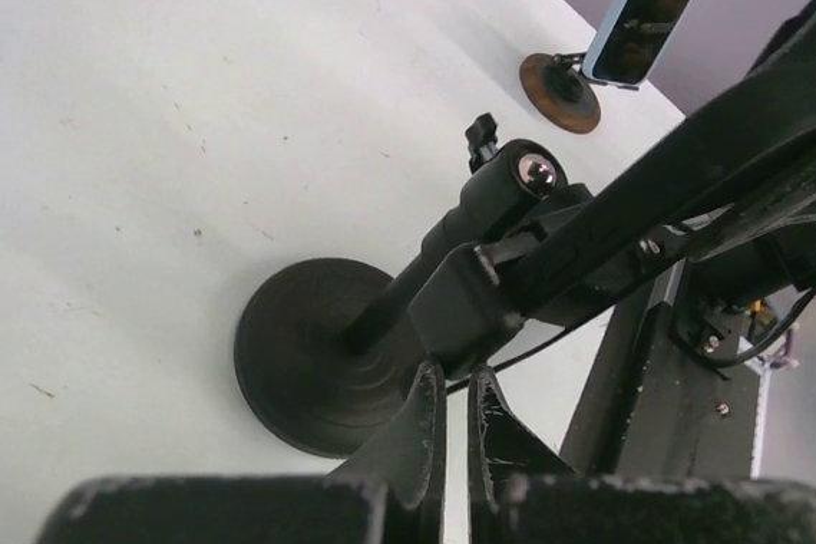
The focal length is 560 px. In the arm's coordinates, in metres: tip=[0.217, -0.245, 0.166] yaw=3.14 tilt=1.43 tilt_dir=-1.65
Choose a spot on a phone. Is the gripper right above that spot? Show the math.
Phone: pixel (648, 7)
Spot straight below the gripper: (456, 366)
Error right in the picture: about 0.195 m
Error up in the picture: about 0.364 m
Picture right, in the arm's axes = (cos(yaw), sin(yaw)) = (cos(3.14), sin(3.14)) = (-1.000, 0.002)
Picture up, in the arm's axes = (-sin(yaw), cos(yaw)) = (-0.002, -1.000)
Move = error right * picture right + error up * picture up = 0.195 * (-1.000, 0.002) + 0.364 * (-0.002, -1.000) = (-0.196, -0.364) m
Target = tip + move = (0.217, -0.245) + (-0.196, -0.364) = (0.021, -0.609) m
Distance to move = sqrt((-0.196)^2 + (-0.364)^2) = 0.413 m
Lined up (within 0.02 m)? 0.413 >= 0.02, so no
